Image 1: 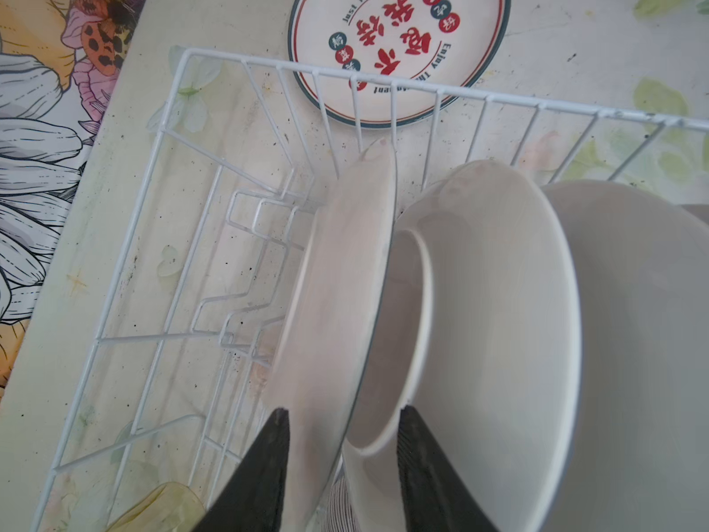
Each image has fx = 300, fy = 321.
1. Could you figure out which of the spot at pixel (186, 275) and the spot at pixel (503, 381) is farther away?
the spot at pixel (186, 275)
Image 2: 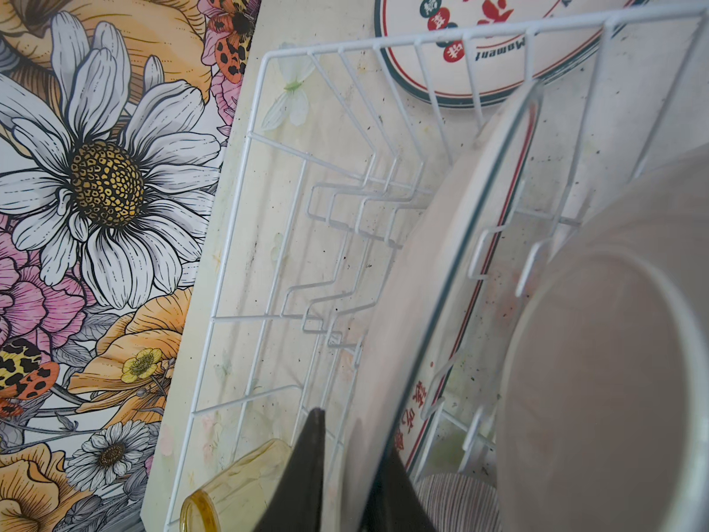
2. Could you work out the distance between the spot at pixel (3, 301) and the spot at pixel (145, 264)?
14.8 cm
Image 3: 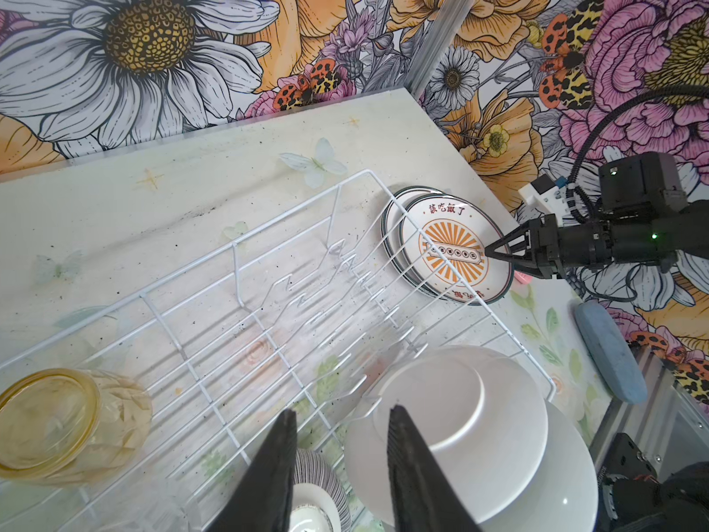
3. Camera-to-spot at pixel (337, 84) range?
60.2 cm
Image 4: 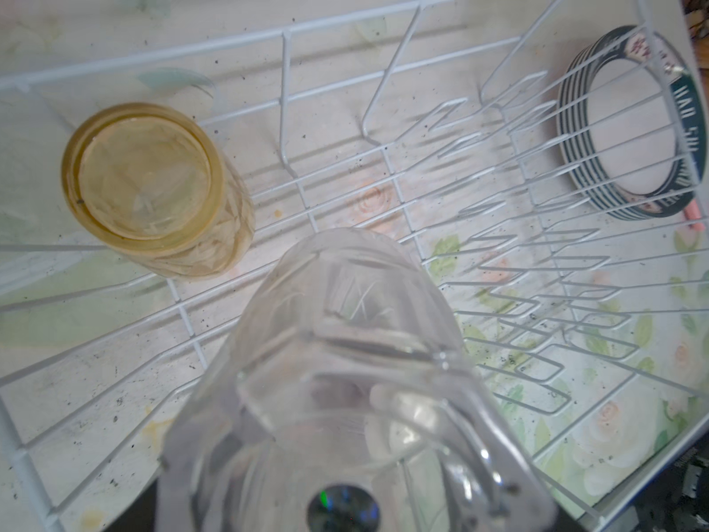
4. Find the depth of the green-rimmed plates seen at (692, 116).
36.8 cm
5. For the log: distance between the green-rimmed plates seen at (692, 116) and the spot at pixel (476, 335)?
37.0 cm
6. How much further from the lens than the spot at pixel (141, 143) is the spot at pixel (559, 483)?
21.7 cm
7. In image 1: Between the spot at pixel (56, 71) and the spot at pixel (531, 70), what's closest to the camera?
the spot at pixel (531, 70)
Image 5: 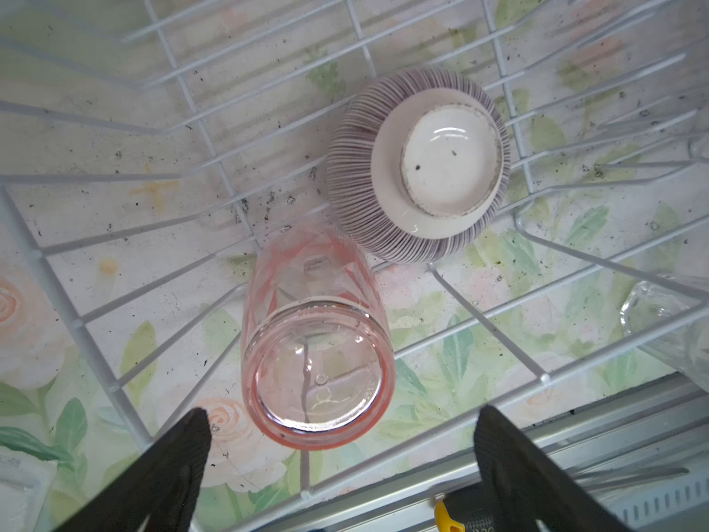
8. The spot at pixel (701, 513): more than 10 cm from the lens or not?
yep
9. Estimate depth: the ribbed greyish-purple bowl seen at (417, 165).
14.0 cm
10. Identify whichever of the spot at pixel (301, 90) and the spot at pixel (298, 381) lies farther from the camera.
the spot at pixel (301, 90)
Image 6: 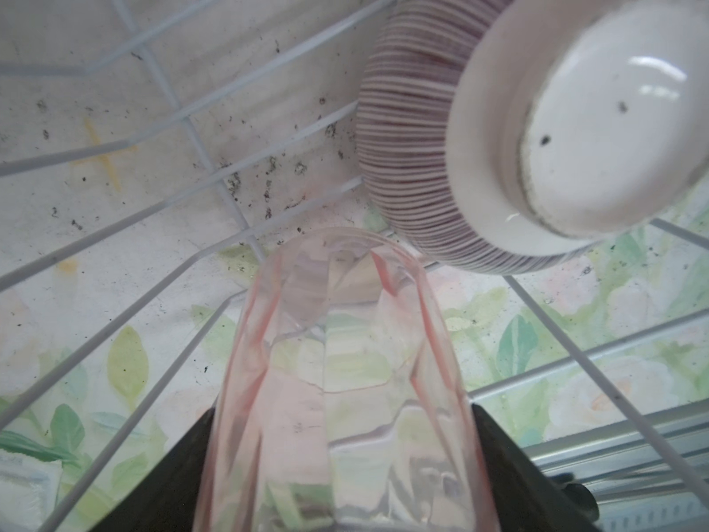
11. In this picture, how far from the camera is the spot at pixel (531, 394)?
21.8 cm
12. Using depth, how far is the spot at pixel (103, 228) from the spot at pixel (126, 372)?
9.0 cm
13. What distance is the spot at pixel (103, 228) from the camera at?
15.1 cm
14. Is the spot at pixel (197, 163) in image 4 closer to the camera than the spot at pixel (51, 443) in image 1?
yep
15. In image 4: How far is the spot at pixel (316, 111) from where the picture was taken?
26.5 cm
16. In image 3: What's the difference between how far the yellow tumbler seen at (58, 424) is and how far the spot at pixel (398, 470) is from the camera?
11.2 cm
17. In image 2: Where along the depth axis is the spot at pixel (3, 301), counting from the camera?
33.8 cm
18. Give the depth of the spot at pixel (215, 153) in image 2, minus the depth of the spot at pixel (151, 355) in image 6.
27.6 cm
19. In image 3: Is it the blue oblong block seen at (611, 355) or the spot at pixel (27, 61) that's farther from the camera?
the blue oblong block seen at (611, 355)
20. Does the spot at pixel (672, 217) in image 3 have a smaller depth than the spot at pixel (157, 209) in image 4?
nope
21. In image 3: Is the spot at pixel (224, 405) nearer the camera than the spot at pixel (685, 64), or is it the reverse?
the spot at pixel (224, 405)
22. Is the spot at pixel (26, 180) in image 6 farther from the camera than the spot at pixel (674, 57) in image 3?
nope
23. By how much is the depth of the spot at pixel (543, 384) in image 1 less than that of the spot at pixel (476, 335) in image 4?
22.7 cm
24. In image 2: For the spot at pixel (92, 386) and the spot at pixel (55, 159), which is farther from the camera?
the spot at pixel (92, 386)
